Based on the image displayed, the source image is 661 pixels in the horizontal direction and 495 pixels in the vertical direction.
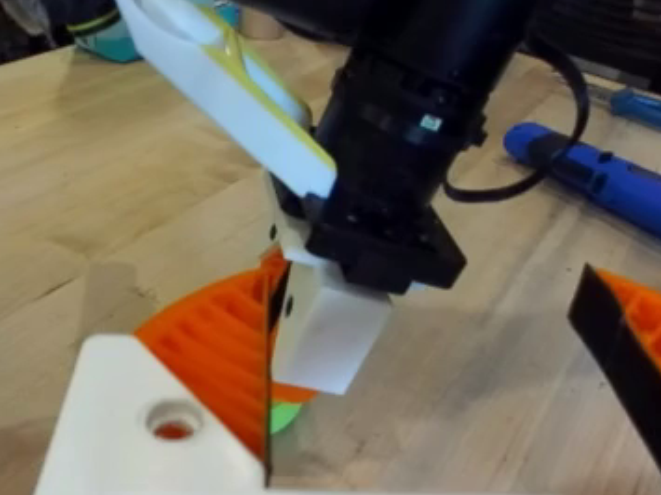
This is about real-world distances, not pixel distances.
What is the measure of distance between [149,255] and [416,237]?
0.254m

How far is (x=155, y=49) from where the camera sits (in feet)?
0.704

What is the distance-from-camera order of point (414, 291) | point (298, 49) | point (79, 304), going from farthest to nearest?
point (298, 49) → point (414, 291) → point (79, 304)

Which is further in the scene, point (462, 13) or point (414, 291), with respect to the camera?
point (414, 291)

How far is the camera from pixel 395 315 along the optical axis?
450 mm

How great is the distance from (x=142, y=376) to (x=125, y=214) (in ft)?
1.323

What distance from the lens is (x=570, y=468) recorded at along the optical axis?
370 mm

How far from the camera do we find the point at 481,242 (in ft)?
1.777

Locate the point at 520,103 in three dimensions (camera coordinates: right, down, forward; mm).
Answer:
(215, -165, 801)

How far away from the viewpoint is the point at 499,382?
415 mm

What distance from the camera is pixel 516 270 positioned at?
517 mm

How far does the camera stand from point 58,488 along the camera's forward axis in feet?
0.300

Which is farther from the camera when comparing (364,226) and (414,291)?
(414,291)

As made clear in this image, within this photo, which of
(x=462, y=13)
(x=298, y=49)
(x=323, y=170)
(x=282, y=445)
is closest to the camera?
(x=462, y=13)

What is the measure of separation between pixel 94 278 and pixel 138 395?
34.4cm

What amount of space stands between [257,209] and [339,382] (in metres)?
0.261

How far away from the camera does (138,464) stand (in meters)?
0.097

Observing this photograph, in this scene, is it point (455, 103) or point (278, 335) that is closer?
point (455, 103)

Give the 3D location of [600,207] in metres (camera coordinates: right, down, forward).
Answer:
(0.234, -0.035, 0.619)

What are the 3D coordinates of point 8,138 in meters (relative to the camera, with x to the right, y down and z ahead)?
(-0.278, -0.094, 0.562)

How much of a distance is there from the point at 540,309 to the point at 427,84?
0.937ft

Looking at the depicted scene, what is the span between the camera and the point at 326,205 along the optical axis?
0.252 metres

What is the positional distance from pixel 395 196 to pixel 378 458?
0.521 feet
